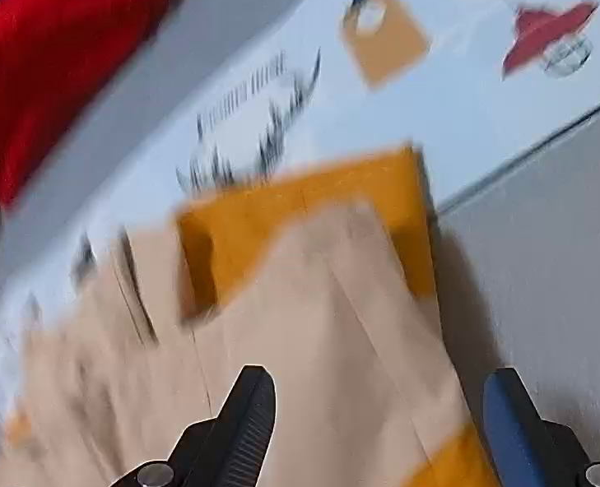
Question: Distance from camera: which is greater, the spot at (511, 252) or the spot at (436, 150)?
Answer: The spot at (436, 150).

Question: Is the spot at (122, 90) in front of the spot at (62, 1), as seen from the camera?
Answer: No.

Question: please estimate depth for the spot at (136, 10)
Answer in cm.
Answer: 69.7cm.

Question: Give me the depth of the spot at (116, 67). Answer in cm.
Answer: 77.0cm.

